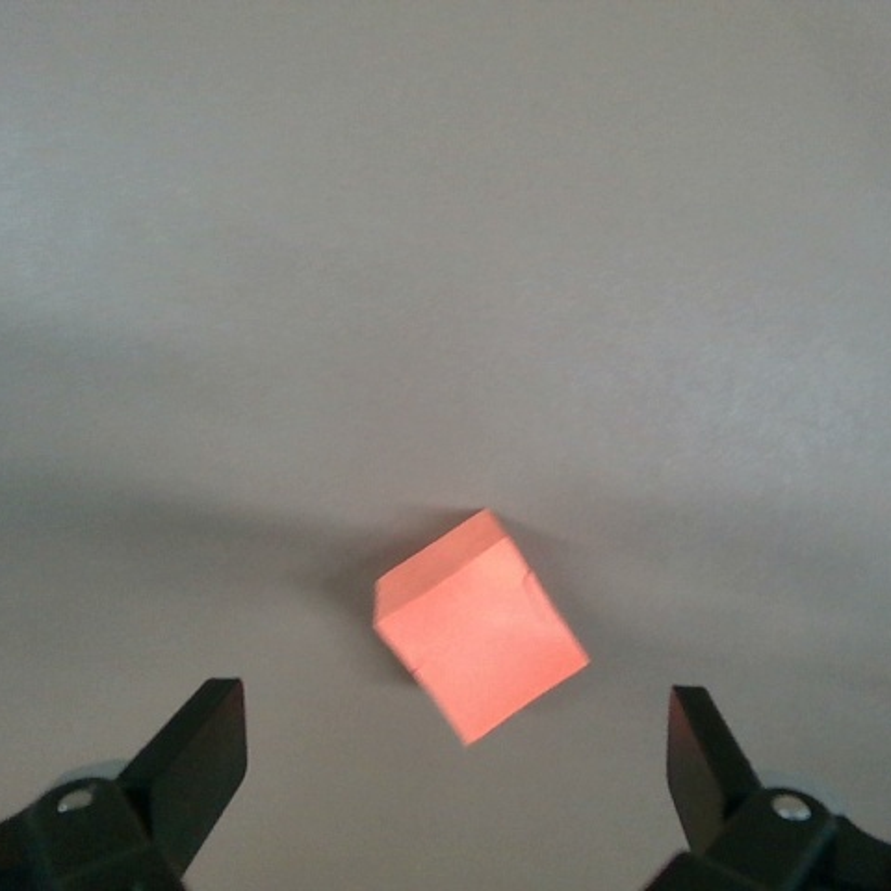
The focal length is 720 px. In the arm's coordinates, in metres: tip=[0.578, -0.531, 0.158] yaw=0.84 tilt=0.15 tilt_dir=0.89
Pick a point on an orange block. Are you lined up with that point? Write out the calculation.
Orange block: at (479, 624)
Going straight down, the gripper lands at: (433, 599)
Offset right in the picture ≈ 0.017 m
Offset up in the picture ≈ -0.010 m
Picture right, in the arm's axes = (cos(yaw), sin(yaw)) = (cos(0.84), sin(0.84)) = (0.667, 0.745)
Picture up, in the arm's axes = (-sin(yaw), cos(yaw)) = (-0.745, 0.667)
Move = offset right × picture right + offset up × picture up = 0.017 × (0.667, 0.745) + (-0.010) × (-0.745, 0.667) = (0.019, 0.006) m
Target = tip + move = (0.578, -0.531) + (0.019, 0.006) = (0.597, -0.525) m
Distance to move = √(0.019² + 0.006²) = 0.01992 m
Lined up (within 0.02 m)? 0.01992 < 0.02, so yes
